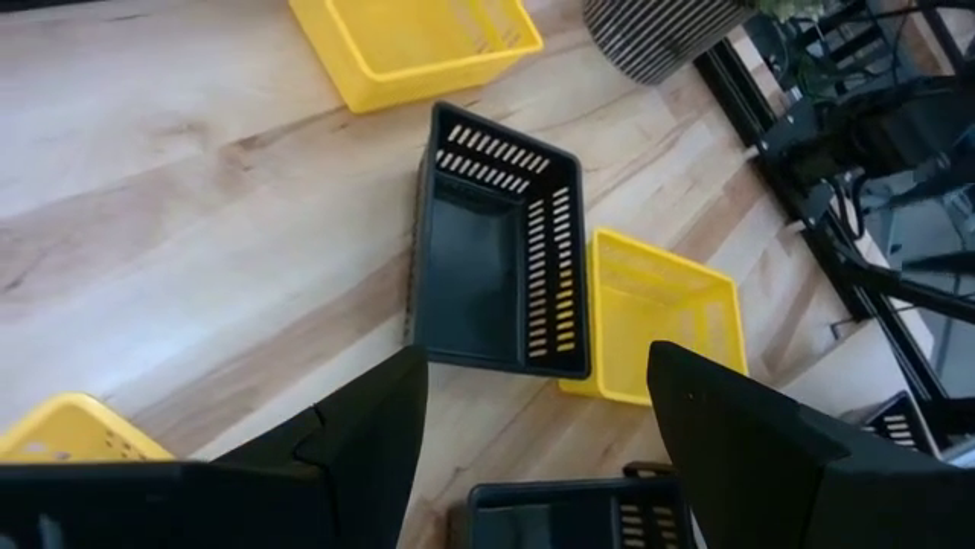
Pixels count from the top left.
Which way the yellow basket located at column 407, row 51 moves to reach the black basket located at column 620, row 513, left or right in the image: right.
Along the image's vertical axis, the black basket located at column 620, row 513 is displaced from the yellow basket located at column 407, row 51 in this direction: down.
